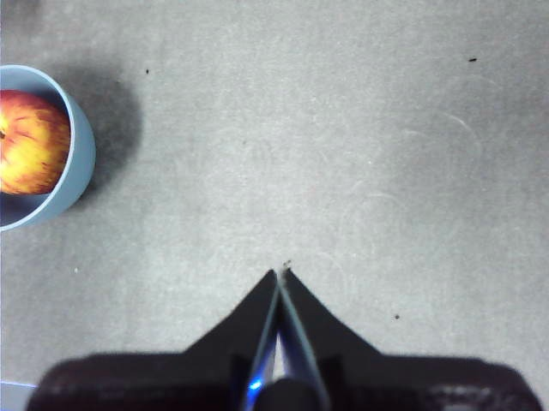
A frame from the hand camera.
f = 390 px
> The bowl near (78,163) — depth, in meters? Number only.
0.267
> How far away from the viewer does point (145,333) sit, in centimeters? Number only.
29.2
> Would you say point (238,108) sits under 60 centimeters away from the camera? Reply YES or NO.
YES
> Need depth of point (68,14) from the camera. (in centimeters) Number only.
34.1
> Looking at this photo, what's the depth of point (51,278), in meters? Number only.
0.313
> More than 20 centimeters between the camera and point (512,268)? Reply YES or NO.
YES
